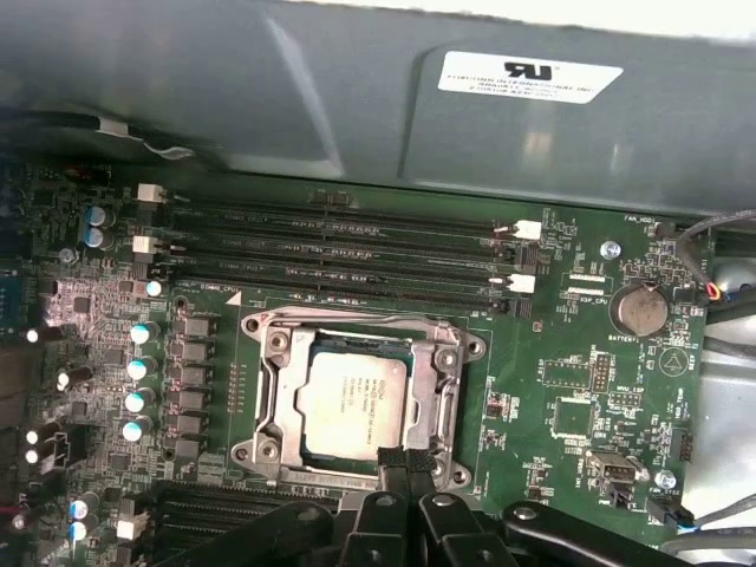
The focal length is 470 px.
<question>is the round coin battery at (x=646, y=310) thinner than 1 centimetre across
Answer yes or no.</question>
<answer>no</answer>
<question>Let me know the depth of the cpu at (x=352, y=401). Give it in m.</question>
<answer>0.194 metres</answer>
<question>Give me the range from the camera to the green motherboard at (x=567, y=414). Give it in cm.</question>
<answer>20.1 centimetres</answer>
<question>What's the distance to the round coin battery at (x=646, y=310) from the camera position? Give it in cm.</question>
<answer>19.2 centimetres</answer>
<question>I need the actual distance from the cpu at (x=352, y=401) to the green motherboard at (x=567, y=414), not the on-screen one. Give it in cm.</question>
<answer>9.3 centimetres</answer>
